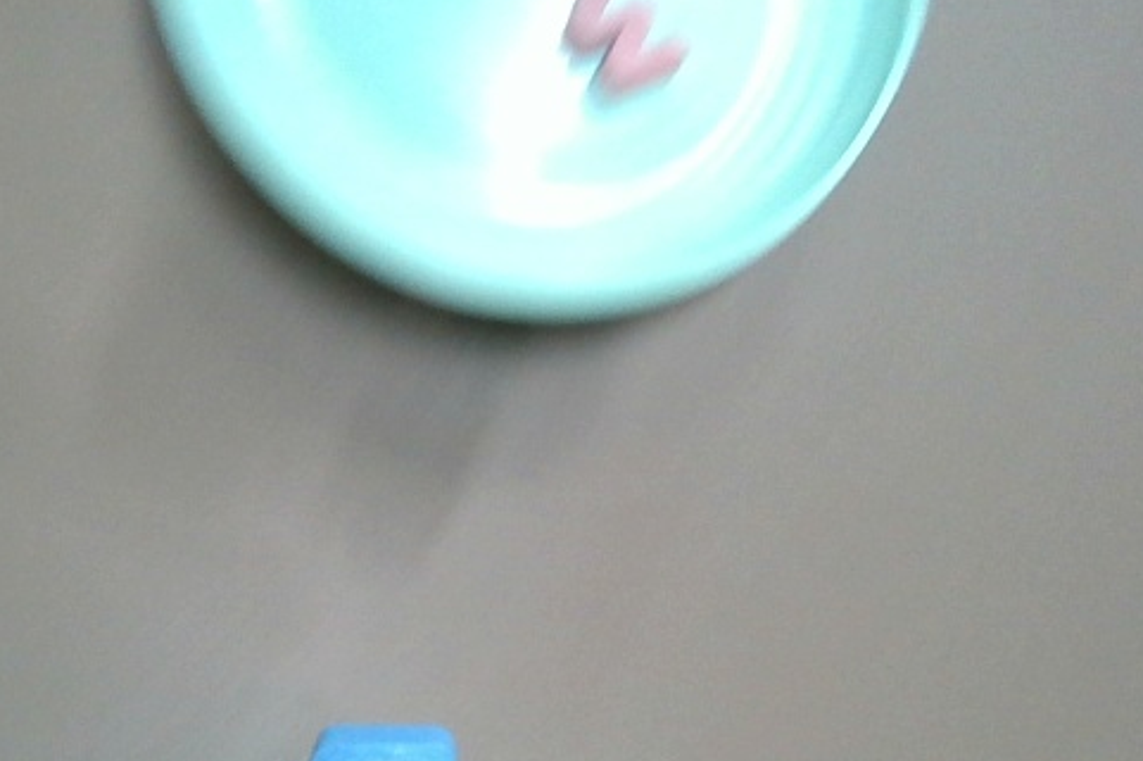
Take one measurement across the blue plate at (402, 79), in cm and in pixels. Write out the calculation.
True size ≈ 17.0 cm
Edges: (207, 122), (878, 122)
Size in pixels = 878 - 207 = 671 px
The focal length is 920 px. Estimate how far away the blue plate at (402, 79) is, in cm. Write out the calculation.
Depth = focal length * true size / size in pixels = 920 * 17.0 / 671 = 23.3 cm
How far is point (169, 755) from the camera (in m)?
0.259
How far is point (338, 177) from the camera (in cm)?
24.0
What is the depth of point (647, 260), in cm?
24.5
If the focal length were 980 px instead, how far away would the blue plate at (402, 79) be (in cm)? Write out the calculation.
Depth = focal length * true size / size in pixels = 980 * 17.0 / 671 = 24.8 cm
